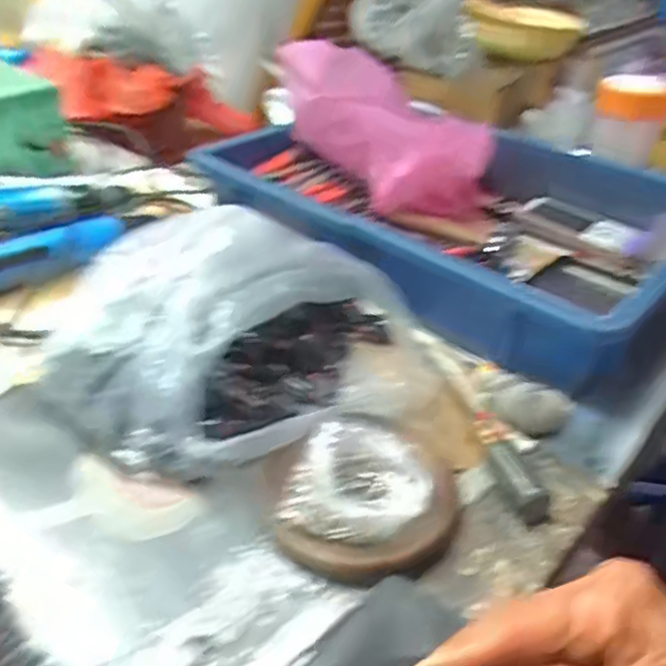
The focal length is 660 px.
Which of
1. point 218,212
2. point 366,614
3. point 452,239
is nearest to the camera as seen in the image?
point 366,614

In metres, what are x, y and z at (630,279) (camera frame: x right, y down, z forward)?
(0.261, -0.047, 0.584)

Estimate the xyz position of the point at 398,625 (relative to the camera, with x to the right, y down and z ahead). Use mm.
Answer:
(32, 143, 325)

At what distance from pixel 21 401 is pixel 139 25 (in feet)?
2.749

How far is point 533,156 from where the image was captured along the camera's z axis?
0.664 meters

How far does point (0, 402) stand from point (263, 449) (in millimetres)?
199

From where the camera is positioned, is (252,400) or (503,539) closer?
(503,539)

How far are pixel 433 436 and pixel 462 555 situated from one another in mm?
88

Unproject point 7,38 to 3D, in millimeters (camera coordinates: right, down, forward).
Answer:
(-473, -428, 966)

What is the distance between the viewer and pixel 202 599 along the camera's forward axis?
13.57 inches

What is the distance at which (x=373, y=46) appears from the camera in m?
1.023

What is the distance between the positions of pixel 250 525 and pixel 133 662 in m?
0.091

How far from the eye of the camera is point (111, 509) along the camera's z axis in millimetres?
396

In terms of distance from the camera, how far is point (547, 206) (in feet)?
2.204

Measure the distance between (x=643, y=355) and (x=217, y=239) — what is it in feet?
1.069

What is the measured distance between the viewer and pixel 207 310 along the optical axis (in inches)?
16.54

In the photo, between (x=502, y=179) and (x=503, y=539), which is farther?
(x=502, y=179)

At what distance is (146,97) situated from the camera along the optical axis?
39.17 inches

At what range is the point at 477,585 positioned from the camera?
0.354 metres

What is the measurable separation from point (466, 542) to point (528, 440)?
91 millimetres

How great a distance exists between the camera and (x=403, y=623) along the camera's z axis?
1.071 feet

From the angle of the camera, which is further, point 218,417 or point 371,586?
point 218,417

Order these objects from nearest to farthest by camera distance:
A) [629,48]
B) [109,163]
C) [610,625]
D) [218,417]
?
[610,625]
[218,417]
[109,163]
[629,48]
